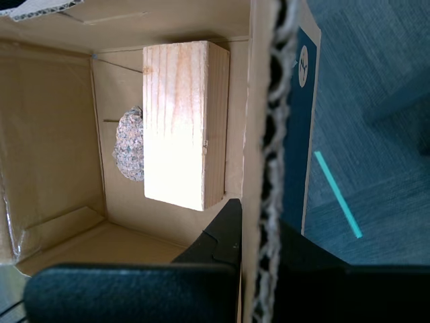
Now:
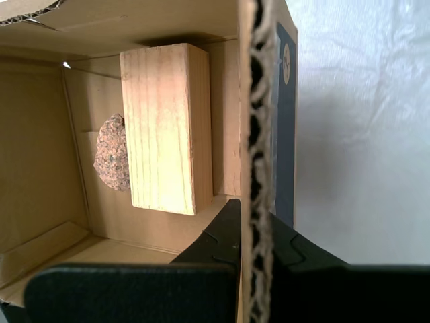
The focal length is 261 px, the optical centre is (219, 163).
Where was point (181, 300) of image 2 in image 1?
on the gripper
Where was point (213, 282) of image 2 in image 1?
on the gripper
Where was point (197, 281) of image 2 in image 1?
on the gripper
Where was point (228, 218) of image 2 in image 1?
on the gripper
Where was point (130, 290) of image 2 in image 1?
on the gripper
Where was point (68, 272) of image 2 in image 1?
on the gripper
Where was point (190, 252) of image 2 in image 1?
on the gripper
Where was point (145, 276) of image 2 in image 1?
on the gripper
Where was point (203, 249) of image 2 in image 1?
on the gripper
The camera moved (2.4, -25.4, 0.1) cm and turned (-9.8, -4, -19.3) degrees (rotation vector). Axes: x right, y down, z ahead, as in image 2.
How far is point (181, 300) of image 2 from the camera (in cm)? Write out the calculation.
Same point in image 1: it moves with the camera, so can't triangulate
Depth ≈ 3.5 cm
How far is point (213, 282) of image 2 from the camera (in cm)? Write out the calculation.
Same point in image 1: it moves with the camera, so can't triangulate
Depth ≈ 3.4 cm
